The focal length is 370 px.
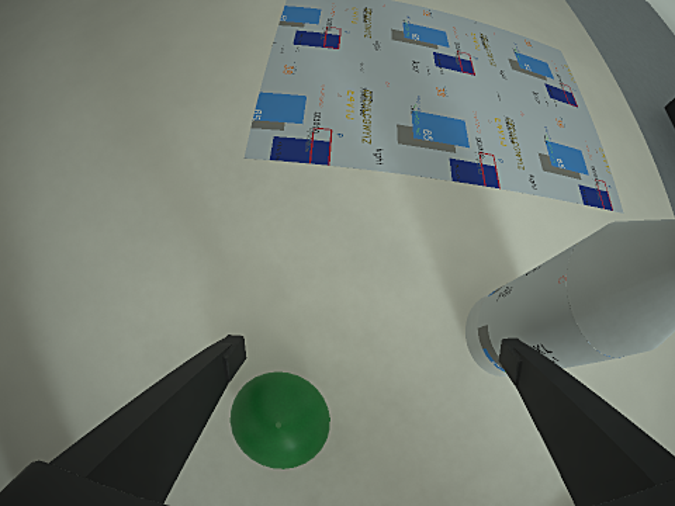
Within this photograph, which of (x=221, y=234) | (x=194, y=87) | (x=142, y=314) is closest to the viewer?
(x=142, y=314)

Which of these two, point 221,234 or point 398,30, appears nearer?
point 221,234

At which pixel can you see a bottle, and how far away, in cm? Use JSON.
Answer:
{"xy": [618, 288], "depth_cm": 9.3}

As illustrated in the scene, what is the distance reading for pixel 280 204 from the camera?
208 mm

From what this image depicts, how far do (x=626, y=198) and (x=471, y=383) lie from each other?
0.737 feet

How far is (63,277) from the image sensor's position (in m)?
0.17

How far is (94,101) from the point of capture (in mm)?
219

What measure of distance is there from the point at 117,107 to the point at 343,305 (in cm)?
20.7

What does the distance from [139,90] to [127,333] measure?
0.557ft

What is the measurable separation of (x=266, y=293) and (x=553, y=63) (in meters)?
0.36

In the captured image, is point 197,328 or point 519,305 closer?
point 519,305

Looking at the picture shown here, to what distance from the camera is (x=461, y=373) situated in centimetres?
18.6

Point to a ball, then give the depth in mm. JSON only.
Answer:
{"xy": [280, 420], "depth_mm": 129}

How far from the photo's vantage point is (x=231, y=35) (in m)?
0.26

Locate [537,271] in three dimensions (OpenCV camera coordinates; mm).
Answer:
(84, 8, 141)

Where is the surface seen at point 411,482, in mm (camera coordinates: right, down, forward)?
(35, 117, 162)

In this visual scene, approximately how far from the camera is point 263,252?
7.74 inches

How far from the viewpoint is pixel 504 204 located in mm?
229

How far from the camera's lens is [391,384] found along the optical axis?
0.18 m
